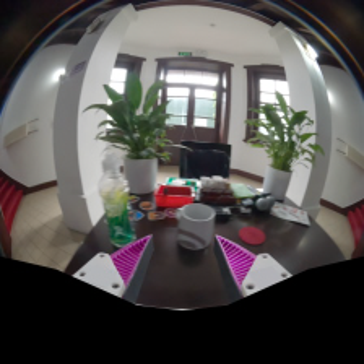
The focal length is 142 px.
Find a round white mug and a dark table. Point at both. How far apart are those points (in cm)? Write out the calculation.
Round white mug: pixel (197, 225), depth ≈ 27.3 cm
Dark table: pixel (179, 276), depth ≈ 22.6 cm
Difference across the image ≈ 10.2 cm
Depth difference = 27.3 − 22.6 = 4.7 cm
Straight-line distance = √(difference across the image² + depth difference²) = √(10.2² + 4.7²) = 11.2 cm
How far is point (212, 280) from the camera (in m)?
0.217
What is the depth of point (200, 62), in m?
2.622
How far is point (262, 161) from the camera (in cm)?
301.0
